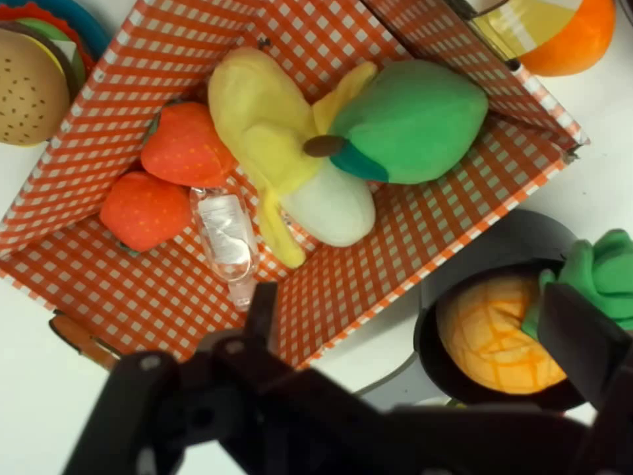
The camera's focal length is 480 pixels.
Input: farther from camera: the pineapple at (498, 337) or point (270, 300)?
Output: The pineapple at (498, 337)
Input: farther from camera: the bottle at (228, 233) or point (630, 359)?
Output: The bottle at (228, 233)
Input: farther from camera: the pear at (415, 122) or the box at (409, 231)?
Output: The box
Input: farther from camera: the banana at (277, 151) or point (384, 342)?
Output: Point (384, 342)
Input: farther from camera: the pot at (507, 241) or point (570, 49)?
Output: The pot at (507, 241)
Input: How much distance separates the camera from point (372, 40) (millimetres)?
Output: Approx. 277 millimetres
